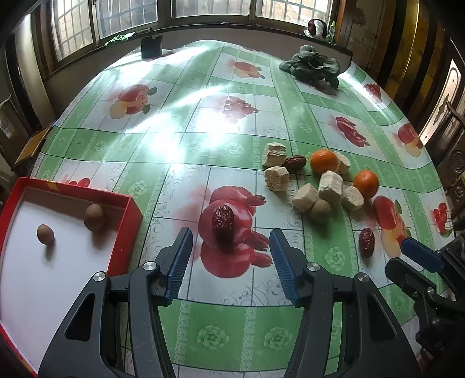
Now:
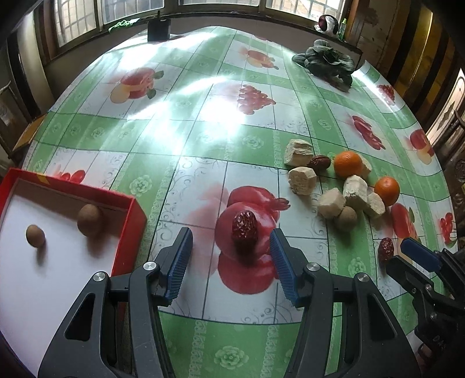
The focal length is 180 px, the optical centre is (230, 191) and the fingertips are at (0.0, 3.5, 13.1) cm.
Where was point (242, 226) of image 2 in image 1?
[219, 218]
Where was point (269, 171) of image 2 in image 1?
[248, 172]
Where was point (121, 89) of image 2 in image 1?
[119, 105]
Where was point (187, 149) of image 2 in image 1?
[176, 157]
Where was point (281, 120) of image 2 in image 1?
[262, 127]
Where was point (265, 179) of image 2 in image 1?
[243, 179]
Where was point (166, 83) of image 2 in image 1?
[159, 99]
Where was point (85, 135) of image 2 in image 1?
[88, 148]
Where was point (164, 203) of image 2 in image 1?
[157, 203]
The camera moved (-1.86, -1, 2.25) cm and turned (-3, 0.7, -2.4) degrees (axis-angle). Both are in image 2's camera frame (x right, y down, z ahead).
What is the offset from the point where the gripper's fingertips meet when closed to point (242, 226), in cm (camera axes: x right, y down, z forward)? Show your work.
In image 1: (219, 218)
Lens distortion: small
With the camera's turn undone = (219, 218) rotated by (3, -0.7, 2.4) degrees = (216, 208)
Parallax in x = 216 - 242 = -26 px
Pixels from centre = 216 - 230 = -14 px
Depth = (focal length × move right - pixels from centre × move ahead) / parallax = (180 × (-1.86) - (-14) × 2.25) / (-26) = (-334.8 - (-31.5)) / (-26) = -303.3 / (-26) = 11.7 cm
Right of the camera = (x - centre x) × depth / focal length = (242 - 230) × 11.7 / 180 = 0.8 cm
Down from the camera = (y - centre y) × depth / focal length = (226 - 191) × 11.7 / 180 = 2.3 cm
From the fingertips = (right, down, depth) - fingertips = (0.8, 2.3, 11.7) - (0.0, 3.5, 13.1) = (0.8, -1.2, -1.4) cm
Between the fingers? maybe
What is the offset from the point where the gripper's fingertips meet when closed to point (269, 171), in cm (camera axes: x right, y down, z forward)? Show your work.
In image 1: (248, 172)
Lens distortion: small
With the camera's turn undone = (248, 172) rotated by (3, -0.7, 2.4) degrees = (247, 163)
Parallax in x = 247 - 269 = -22 px
Pixels from centre = 247 - 230 = 17 px
Depth = (focal length × move right - pixels from centre × move ahead) / parallax = (180 × (-1.86) - 17 × 2.25) / (-22) = (-334.8 - 38.25) / (-22) = -373.05 / (-22) = 17.0 cm
Right of the camera = (x - centre x) × depth / focal length = (269 - 230) × 17.0 / 180 = 3.7 cm
Down from the camera = (y - centre y) × depth / focal length = (171 - 191) × 17.0 / 180 = -1.9 cm
From the fingertips = (right, down, depth) - fingertips = (3.7, -1.9, 17.0) - (0.0, 3.5, 13.1) = (3.7, -5.4, 3.9) cm
Between the fingers? no
